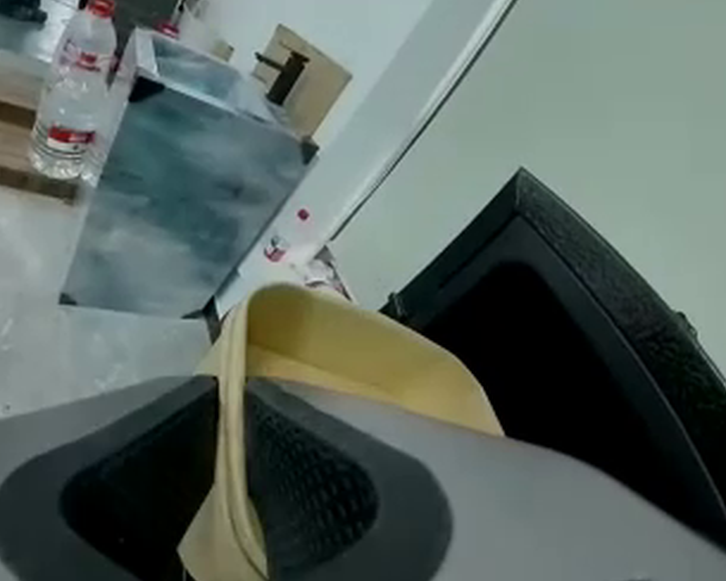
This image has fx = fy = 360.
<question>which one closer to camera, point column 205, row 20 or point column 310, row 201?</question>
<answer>Point column 310, row 201.</answer>
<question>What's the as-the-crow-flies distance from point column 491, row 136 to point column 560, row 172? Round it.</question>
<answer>8 inches.</answer>
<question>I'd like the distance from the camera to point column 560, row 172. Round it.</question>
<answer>32 inches.</answer>
